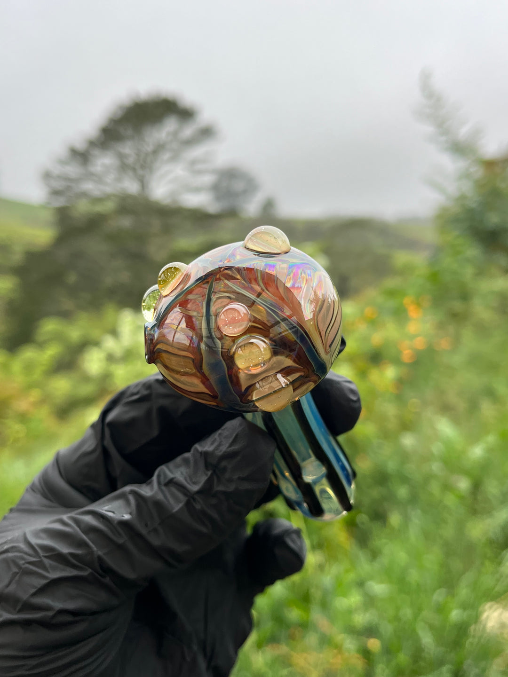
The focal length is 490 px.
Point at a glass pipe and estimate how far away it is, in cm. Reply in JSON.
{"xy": [257, 353], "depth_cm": 12.8}
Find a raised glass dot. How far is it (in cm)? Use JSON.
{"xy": [267, 240], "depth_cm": 14.0}
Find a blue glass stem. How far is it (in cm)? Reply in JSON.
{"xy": [309, 461], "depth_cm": 16.7}
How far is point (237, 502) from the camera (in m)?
0.157
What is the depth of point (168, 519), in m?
0.153
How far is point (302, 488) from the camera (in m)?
0.172
